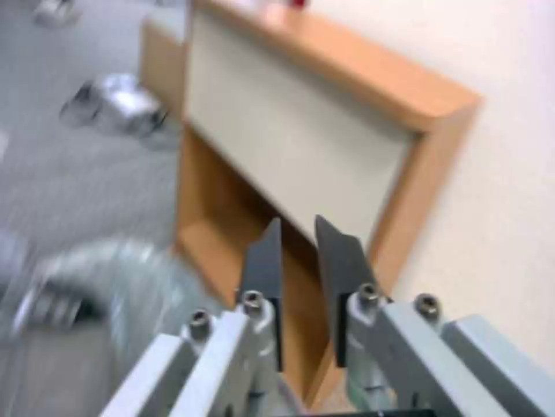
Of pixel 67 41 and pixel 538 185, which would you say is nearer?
pixel 538 185

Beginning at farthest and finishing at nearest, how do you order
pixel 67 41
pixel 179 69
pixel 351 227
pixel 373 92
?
pixel 67 41 → pixel 179 69 → pixel 351 227 → pixel 373 92

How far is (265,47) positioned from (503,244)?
20.80 inches

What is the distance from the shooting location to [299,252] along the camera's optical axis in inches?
27.88

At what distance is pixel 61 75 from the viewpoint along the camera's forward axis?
1089 mm

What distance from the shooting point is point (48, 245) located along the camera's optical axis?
591 millimetres

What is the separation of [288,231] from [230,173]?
0.191 metres

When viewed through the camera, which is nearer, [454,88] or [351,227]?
[351,227]

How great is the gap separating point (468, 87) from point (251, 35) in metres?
0.418

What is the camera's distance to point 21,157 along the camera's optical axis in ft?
2.420

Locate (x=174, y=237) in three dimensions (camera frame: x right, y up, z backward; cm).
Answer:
(-26.6, -5.1, -72.0)

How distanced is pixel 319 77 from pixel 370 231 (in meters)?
0.145

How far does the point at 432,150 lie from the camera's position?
0.322 metres

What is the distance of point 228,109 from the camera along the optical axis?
0.446 m

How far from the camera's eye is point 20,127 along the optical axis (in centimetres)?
81.7

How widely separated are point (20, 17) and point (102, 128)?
912 mm

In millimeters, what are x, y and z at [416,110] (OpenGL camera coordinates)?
(123, 67, -252)

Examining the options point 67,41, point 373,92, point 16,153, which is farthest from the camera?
point 67,41

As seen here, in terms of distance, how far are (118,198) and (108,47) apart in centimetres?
99.6

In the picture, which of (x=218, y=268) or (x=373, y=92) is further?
(x=218, y=268)

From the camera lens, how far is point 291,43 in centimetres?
32.0

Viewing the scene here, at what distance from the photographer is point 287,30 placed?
1.152ft

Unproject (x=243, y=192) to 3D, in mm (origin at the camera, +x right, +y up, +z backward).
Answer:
(-94, 35, -751)
